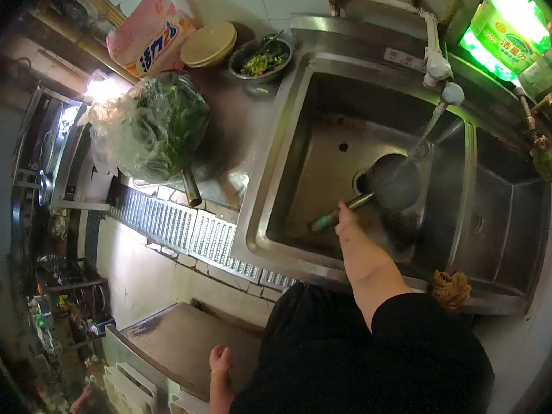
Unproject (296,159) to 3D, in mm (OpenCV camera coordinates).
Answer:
(73, -167, 735)

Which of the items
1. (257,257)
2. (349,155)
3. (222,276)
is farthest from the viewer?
(222,276)

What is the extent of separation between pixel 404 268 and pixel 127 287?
2.032 meters

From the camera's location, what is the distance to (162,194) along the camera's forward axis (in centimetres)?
144.3

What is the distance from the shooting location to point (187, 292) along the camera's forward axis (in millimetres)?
1322

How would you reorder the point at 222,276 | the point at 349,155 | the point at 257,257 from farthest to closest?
the point at 222,276 > the point at 349,155 > the point at 257,257

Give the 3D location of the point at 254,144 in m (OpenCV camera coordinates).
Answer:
(-0.059, -0.168, 0.559)

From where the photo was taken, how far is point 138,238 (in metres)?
1.476

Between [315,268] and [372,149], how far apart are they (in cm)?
52.2

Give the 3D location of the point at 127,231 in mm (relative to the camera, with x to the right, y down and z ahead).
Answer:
(-1307, 210, 1529)

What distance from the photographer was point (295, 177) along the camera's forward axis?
72.5 cm

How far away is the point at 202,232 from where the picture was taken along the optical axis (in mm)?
1397

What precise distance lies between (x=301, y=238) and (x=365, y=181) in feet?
0.993

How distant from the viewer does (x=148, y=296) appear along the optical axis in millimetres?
1358

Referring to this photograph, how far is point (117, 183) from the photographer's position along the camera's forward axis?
1511 mm

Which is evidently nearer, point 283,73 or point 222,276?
point 283,73

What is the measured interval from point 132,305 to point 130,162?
1668mm

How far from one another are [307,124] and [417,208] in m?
0.508

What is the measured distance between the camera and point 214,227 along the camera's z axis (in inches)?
54.93

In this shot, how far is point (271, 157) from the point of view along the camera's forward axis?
525 millimetres

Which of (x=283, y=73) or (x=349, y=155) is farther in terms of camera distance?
(x=349, y=155)

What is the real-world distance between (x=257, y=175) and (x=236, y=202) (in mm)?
99
